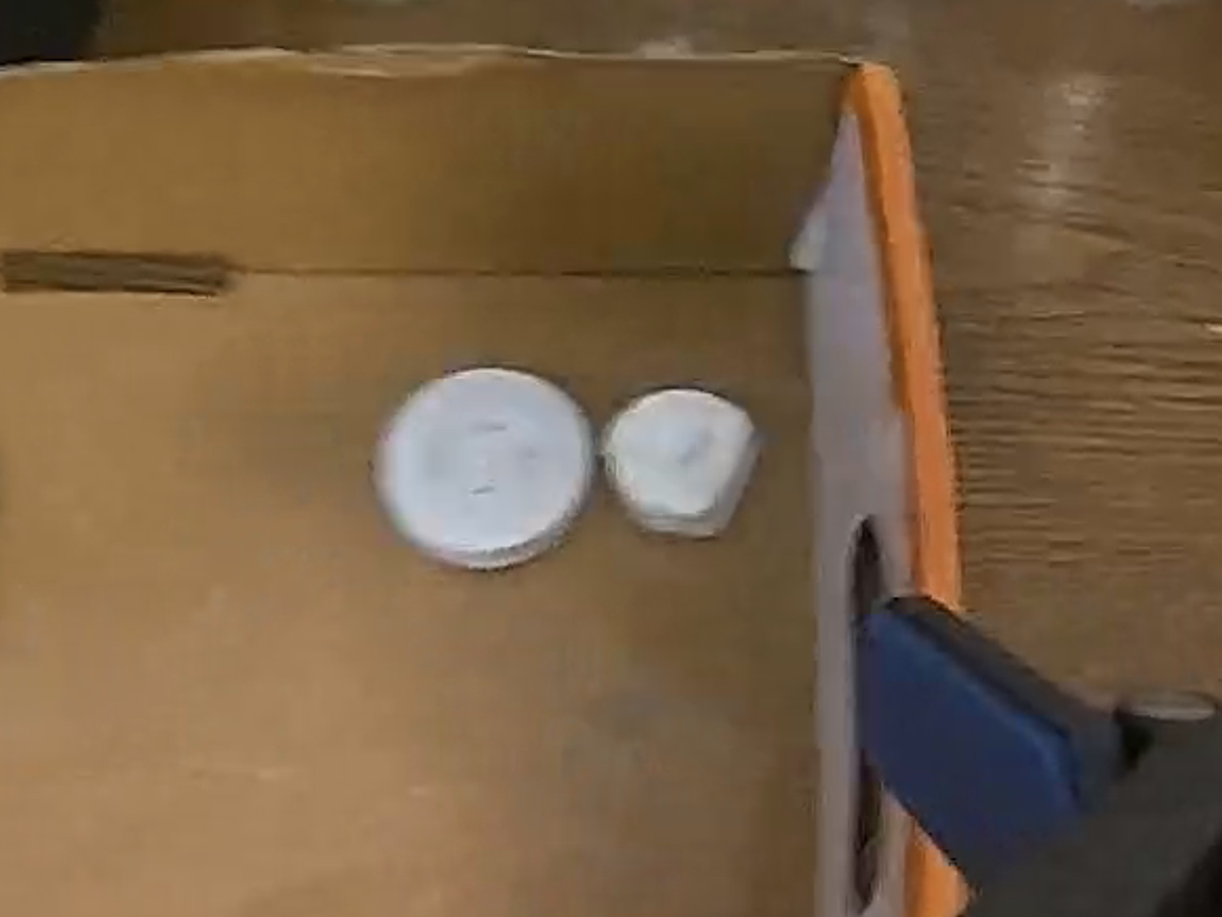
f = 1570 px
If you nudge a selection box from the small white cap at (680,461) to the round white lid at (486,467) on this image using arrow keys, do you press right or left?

left

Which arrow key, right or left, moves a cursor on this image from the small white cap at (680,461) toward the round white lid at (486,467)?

left

